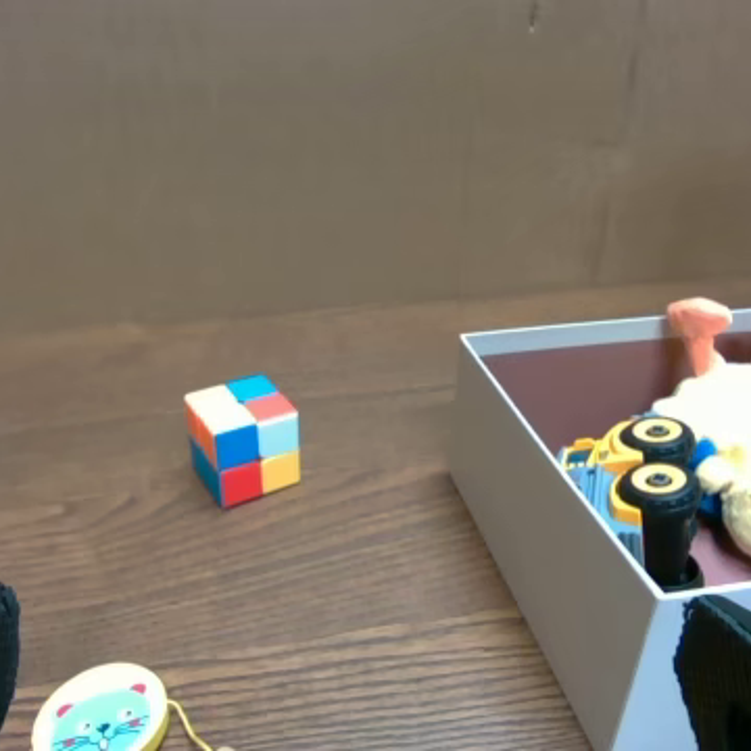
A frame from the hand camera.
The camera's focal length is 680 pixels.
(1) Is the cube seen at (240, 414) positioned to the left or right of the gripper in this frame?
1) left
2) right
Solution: 1
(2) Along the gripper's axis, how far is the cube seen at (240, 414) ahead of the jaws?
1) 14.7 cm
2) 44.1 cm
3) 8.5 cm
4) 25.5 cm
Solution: 4
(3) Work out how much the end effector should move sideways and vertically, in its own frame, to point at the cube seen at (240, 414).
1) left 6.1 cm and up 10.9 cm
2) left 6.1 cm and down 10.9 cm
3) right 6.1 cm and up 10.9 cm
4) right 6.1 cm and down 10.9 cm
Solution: 2
